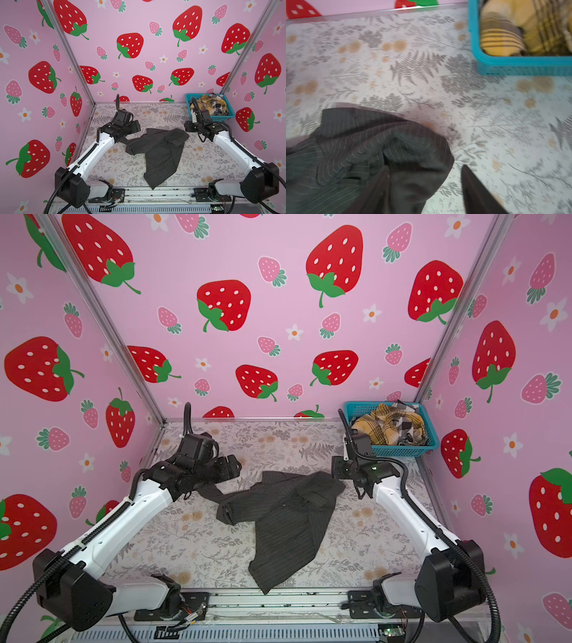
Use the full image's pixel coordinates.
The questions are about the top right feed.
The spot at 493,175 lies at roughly 24.6 centimeters from the camera.
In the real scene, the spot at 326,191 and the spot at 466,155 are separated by 28.6 centimeters, point to point.
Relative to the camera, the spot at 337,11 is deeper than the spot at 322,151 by 17.0 centimeters.
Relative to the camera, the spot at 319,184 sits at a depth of 22.0 centimeters.
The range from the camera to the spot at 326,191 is 23.2 centimeters.
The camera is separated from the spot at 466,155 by 25.9 centimeters.
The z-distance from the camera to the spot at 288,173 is 24.5 centimeters.
